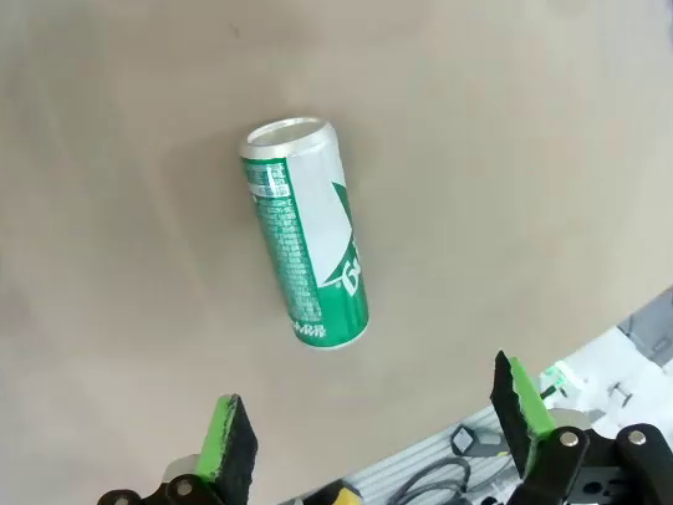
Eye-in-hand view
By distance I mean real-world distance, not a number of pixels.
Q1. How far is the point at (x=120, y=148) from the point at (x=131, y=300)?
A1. 0.096 metres

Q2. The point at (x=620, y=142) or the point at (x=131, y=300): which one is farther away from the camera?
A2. The point at (x=620, y=142)

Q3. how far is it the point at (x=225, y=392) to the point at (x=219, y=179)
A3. 0.164 metres

